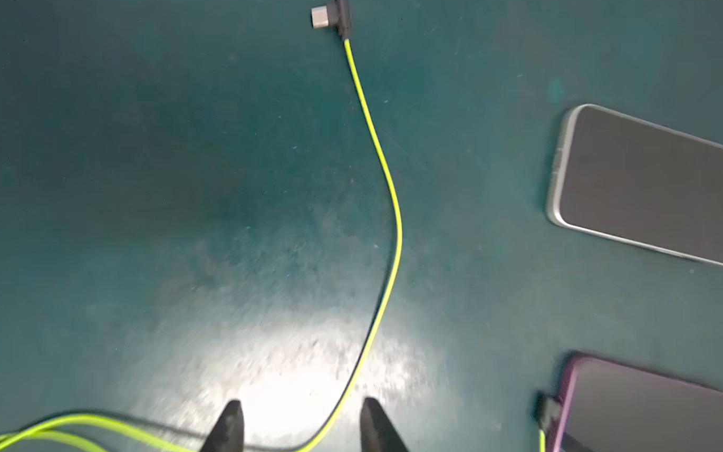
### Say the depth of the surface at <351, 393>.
Estimated at 8.1 inches.

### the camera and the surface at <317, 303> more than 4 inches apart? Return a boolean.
true

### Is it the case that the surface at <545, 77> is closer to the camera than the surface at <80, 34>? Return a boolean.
false

